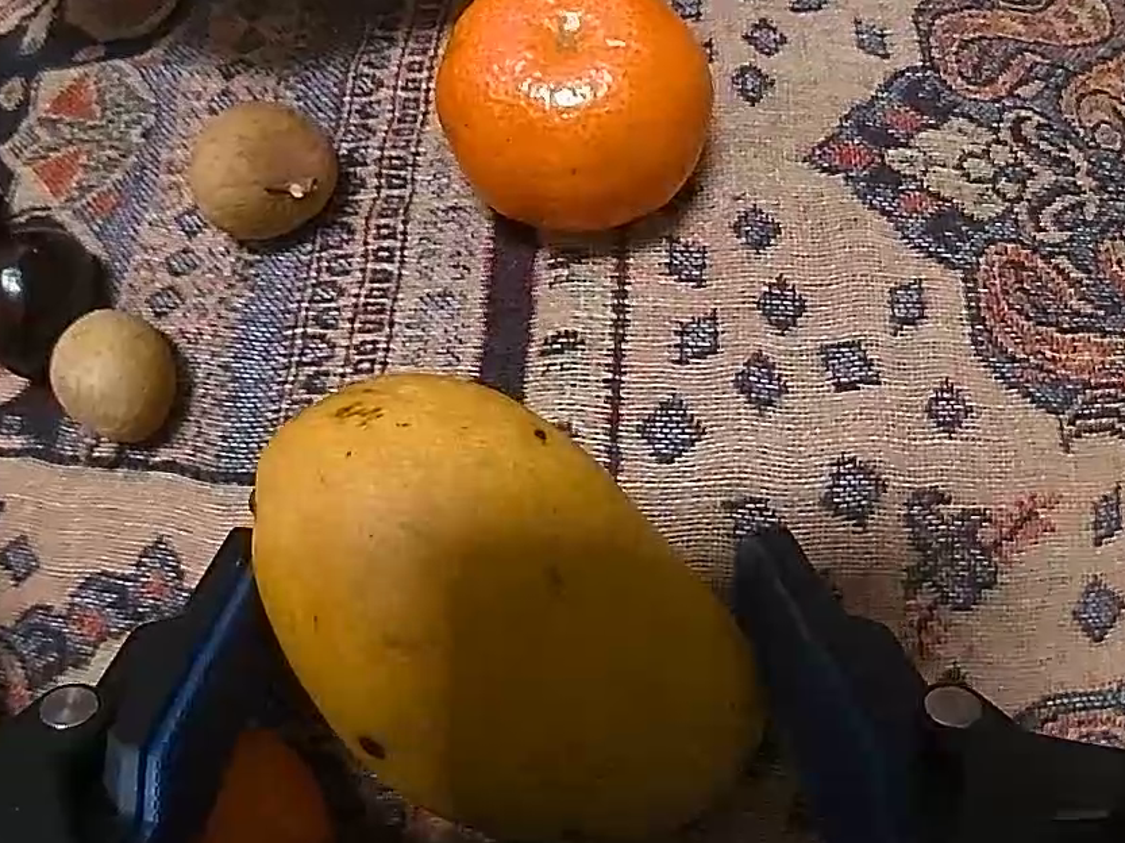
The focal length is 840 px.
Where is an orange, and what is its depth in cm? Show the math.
Pixel: (574, 93)
Opposite edges: (456, 152), (697, 43)
Size in pixels = √((697 - 456)² + (152 - 43)²) = 265 px
True size ≈ 4.2 cm
Depth = focal length × true size / size in pixels = 840 × 4.2 / 265 = 13.3 cm
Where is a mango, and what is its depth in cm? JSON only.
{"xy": [484, 618], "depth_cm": 8.7}
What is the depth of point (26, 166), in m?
0.17
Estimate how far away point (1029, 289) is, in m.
0.13
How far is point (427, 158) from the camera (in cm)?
15.7
